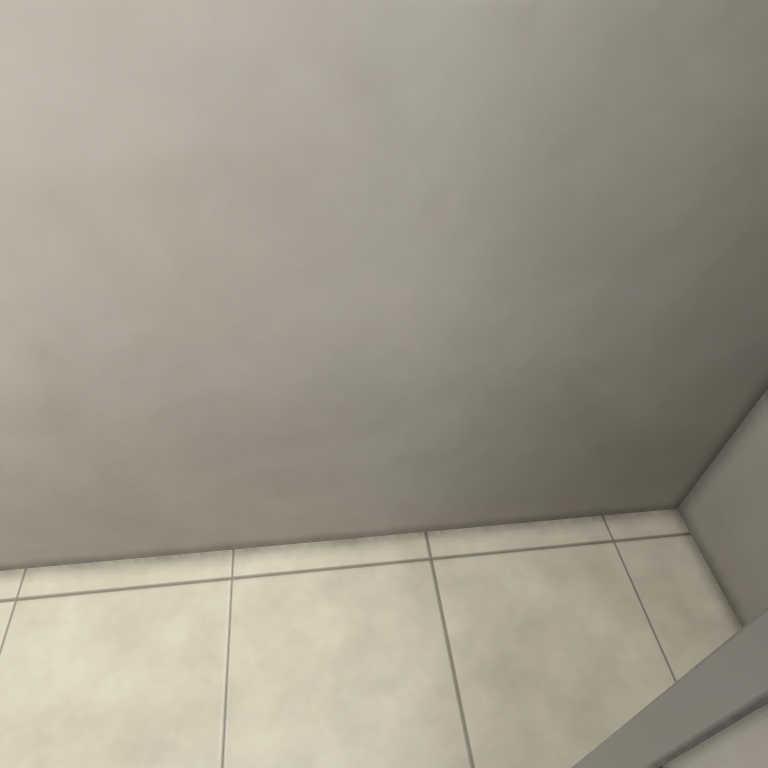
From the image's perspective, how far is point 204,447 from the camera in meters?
1.080

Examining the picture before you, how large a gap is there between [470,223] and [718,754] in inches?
27.37

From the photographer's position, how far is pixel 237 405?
1.012 meters

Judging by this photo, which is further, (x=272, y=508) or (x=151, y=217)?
(x=272, y=508)

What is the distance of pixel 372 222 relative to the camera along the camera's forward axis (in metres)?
0.791

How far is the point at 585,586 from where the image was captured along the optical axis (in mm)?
1334

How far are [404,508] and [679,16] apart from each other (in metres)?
1.000

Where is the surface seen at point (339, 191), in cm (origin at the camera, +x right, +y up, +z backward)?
(-5.7, 24.7, -75.3)

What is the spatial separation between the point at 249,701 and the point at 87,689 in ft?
1.030

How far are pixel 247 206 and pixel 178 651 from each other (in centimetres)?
92.0

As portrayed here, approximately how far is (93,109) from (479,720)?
118.0 cm

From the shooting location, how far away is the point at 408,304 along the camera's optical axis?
2.955 ft

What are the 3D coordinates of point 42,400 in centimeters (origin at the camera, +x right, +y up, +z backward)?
(-54.9, -2.7, -94.5)

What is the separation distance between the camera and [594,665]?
1.214 metres

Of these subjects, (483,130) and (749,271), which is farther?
(749,271)

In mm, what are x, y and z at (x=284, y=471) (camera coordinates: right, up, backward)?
(-197, -173, -1164)

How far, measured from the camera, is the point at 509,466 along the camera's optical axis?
1255 millimetres

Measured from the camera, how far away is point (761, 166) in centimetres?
80.7

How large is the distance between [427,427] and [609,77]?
645 millimetres

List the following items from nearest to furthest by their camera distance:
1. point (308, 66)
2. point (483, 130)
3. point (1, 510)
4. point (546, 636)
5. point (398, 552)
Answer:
1. point (308, 66)
2. point (483, 130)
3. point (1, 510)
4. point (546, 636)
5. point (398, 552)

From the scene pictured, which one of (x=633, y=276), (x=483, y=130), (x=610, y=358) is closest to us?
(x=483, y=130)

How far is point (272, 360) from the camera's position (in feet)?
3.108

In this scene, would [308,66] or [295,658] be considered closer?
[308,66]
